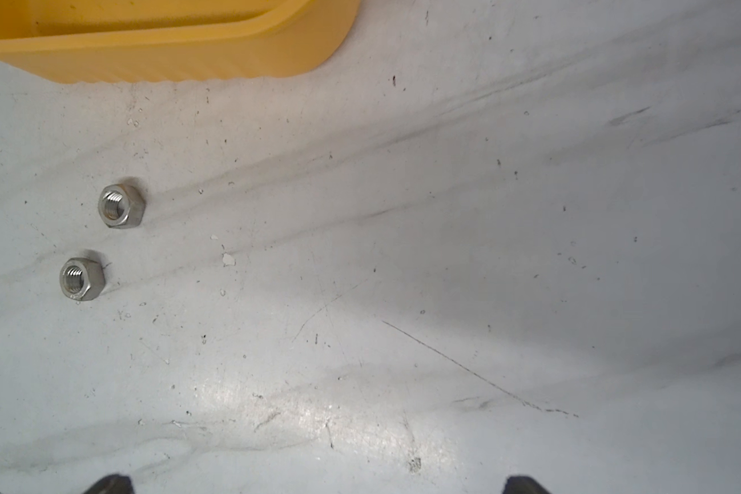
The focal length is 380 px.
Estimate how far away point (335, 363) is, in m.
0.21
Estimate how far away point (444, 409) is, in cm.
19.6
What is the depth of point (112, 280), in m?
0.25
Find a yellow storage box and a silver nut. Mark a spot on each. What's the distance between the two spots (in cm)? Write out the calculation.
Yellow storage box: at (29, 0), depth ≈ 25.2 cm
Silver nut: at (121, 205), depth ≈ 24.2 cm
Difference in the image plane ≈ 14.3 cm
Depth difference = 25.2 − 24.2 = 1.0 cm
Distance = √(difference in the image plane² + depth difference²) = √(14.3² + 1.0²) = 14.3 cm
